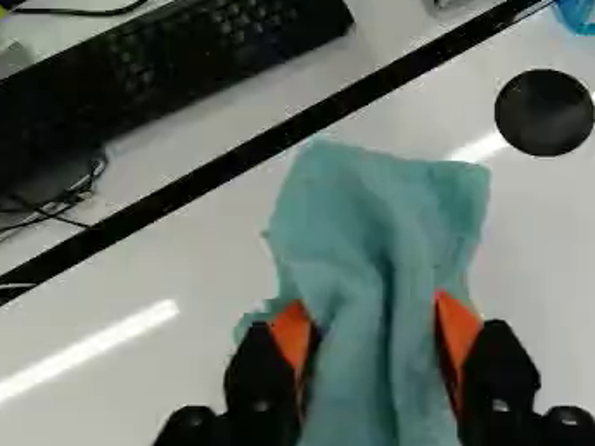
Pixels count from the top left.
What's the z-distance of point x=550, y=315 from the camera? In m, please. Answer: The estimated depth of point x=550, y=315 from the camera is 0.310 m.
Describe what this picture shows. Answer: A gripper with black and orange fingers holds a teal cloth over a glossy white surface, with a black keyboard and a round black disc nearby.
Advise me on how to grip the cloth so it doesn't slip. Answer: Pinch a thick fold firmly
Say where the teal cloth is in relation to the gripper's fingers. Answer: Between the fingers
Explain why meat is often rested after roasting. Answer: Resting lets the juices redistribute so the meat stays moist when it is cut.
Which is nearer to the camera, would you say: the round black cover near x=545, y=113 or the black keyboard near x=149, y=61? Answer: In the depth comparison of the round black cover near x=545, y=113 and the black keyboard near x=149, y=61, the closer one is the round black cover.
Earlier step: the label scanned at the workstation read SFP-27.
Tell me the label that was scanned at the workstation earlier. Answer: The label scanned earlier read SFP-27.
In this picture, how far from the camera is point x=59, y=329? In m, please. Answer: Point x=59, y=329 lies at roughly 0.435 m from the camera.
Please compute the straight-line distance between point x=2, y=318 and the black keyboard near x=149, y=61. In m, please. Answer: Straight-line distance, point x=2, y=318 to the black keyboard near x=149, y=61: 0.292 m.
